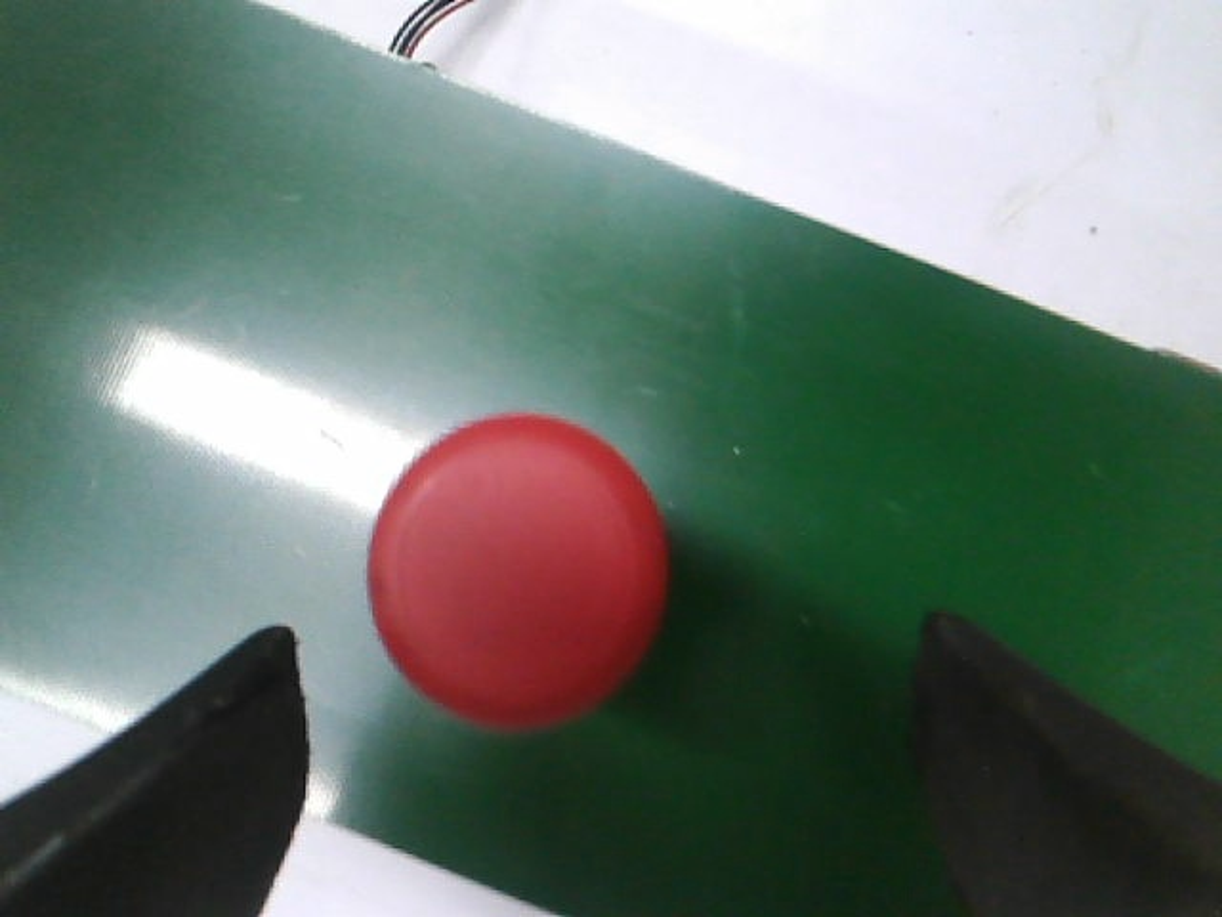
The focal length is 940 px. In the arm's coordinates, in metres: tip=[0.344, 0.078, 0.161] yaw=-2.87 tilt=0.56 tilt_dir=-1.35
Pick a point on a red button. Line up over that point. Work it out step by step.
Red button: pixel (520, 549)
Spot straight below the gripper: (627, 692)
Offset right in the image ≈ -0.014 m
Offset up in the image ≈ 0.018 m
Image right, in the arm's axes = (cos(yaw), sin(yaw)) = (cos(-2.87), sin(-2.87)) = (-0.963, -0.268)
Image up, in the arm's axes = (-sin(yaw), cos(yaw)) = (0.268, -0.963)
Move = offset right · image right + offset up · image up = -0.014 · (-0.963, -0.268) + 0.018 · (0.268, -0.963) = (0.018, -0.014) m
Target = tip + move = (0.344, 0.078) + (0.018, -0.014) = (0.362, 0.064) m
Length of the move = √(0.018² + (-0.014)²) = 0.023 m
Lined up to begin with (within 0.02 m)? 0.023 ≥ 0.02, so no
